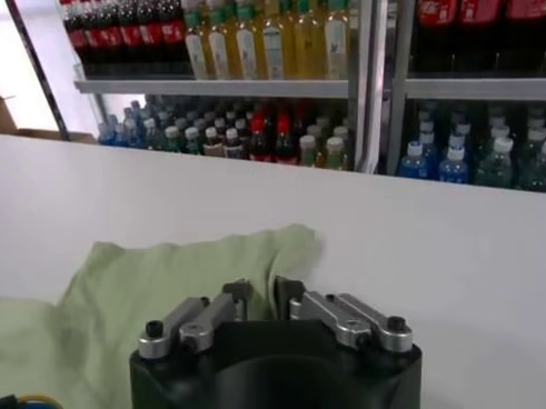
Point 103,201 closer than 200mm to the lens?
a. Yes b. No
b.
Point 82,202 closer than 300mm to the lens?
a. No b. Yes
a.
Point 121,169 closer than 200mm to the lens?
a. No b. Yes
a.
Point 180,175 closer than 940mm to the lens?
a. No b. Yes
b.
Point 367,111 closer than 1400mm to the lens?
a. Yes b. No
a.
